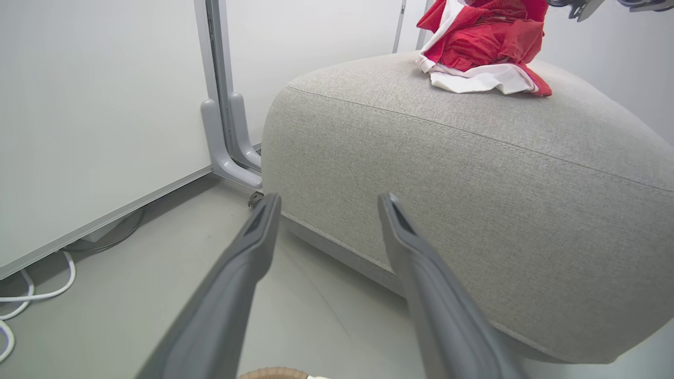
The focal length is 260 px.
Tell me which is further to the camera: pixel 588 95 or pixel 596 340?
pixel 588 95

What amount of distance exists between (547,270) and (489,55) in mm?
273

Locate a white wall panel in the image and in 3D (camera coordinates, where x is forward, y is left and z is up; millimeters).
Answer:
(94,105), at (394, 393, 125)

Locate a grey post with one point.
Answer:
[221, 132]

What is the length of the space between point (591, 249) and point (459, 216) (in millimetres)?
116

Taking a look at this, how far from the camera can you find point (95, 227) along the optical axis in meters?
0.456

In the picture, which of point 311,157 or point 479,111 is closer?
point 479,111

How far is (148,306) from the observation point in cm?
41.4

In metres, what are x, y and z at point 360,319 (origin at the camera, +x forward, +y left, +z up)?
(0.429, -0.039, -0.232)

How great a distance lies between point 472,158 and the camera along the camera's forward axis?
0.262 metres

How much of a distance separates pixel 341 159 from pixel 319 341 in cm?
28.7

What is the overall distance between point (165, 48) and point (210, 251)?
1.304 feet

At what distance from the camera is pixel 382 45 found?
48.93 inches

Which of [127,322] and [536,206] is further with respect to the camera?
[127,322]

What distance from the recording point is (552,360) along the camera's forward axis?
306 millimetres

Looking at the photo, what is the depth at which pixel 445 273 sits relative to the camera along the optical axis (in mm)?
64

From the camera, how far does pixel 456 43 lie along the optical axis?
0.339 m

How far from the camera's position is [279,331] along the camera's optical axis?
0.403 metres

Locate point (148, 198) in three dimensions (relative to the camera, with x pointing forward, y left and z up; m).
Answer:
(0.529, 0.400, -0.033)
